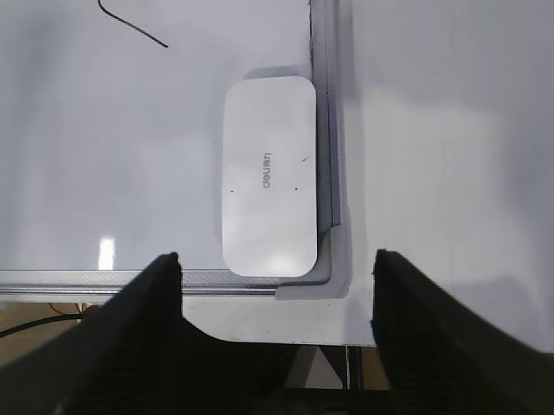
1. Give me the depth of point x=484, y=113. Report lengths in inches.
Around 11.6 in.
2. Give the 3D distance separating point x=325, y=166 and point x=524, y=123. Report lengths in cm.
Roughly 13.6 cm.
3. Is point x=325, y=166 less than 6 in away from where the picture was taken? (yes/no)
No
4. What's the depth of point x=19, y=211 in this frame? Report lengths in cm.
Maybe 35.0 cm.
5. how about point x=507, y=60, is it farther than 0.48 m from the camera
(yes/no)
No
